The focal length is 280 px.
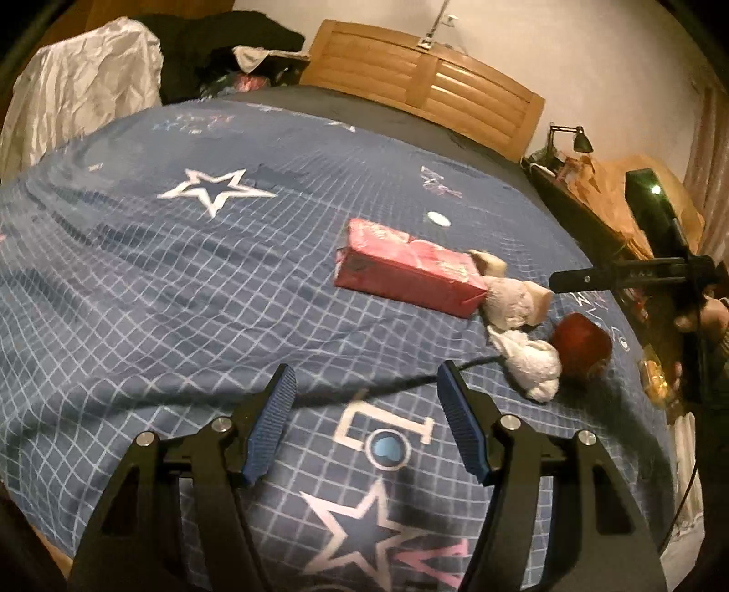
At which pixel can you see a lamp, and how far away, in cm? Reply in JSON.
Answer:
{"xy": [582, 143], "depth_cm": 100.9}

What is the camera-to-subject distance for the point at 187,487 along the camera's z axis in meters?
0.091

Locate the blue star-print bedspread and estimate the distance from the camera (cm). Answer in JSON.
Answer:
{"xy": [182, 283], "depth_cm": 17.6}

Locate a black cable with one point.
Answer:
(410,377)

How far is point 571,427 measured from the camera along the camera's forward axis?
19.1 cm

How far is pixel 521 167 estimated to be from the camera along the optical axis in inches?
54.35

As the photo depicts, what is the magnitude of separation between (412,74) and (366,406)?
1825 millimetres

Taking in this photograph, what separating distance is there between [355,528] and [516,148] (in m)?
1.913

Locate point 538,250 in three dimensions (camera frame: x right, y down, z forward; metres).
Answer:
(0.333, -0.098, 0.467)

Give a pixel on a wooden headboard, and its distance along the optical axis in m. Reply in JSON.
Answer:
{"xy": [423, 77], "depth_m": 1.260}

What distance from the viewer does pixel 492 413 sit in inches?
3.06

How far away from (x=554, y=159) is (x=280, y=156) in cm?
177.7

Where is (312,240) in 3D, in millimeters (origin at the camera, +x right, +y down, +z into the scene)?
(-53, -58, 259)

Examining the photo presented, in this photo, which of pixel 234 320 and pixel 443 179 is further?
pixel 443 179

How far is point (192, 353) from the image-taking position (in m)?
0.139

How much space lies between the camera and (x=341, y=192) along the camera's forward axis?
0.372m

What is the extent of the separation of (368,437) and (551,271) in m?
0.444

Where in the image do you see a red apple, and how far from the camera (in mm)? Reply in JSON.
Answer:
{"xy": [580, 343], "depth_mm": 220}

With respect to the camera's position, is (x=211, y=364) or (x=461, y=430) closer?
(x=461, y=430)

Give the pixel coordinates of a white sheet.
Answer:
(81, 96)

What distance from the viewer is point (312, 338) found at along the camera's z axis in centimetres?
18.2

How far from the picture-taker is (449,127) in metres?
1.416

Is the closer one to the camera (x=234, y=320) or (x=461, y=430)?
(x=461, y=430)
